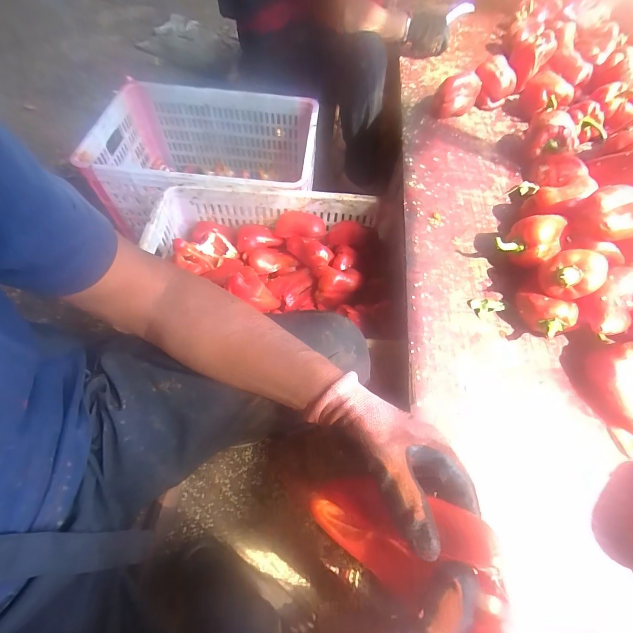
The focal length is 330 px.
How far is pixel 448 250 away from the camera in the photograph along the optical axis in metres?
0.559

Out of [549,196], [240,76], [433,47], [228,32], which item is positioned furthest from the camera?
[228,32]

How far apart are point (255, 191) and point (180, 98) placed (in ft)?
1.553

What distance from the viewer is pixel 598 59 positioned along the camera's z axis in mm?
798

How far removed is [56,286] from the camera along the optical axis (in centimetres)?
23.7

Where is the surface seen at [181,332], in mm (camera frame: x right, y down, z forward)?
(-126, 15, 307)

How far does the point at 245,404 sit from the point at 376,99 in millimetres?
849

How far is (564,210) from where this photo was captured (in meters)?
0.539

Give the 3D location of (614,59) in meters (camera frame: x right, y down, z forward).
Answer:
(0.665, -0.574, 0.733)

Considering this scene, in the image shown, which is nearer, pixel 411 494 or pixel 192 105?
pixel 411 494

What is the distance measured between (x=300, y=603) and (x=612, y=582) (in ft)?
1.498

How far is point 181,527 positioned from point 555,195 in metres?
0.895

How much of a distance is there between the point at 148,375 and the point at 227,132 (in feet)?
2.903

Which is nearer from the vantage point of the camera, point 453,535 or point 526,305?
point 453,535

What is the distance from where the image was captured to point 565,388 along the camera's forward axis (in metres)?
0.449

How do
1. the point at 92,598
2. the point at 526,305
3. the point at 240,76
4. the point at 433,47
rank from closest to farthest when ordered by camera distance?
the point at 92,598
the point at 526,305
the point at 433,47
the point at 240,76

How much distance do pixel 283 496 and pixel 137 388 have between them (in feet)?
1.465

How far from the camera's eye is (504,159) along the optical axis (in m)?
0.699

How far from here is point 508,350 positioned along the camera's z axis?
475 millimetres

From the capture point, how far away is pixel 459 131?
73.8 centimetres

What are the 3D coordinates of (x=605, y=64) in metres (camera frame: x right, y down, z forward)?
(0.665, -0.579, 0.755)

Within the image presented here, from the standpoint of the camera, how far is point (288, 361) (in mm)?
299

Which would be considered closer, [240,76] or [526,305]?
[526,305]
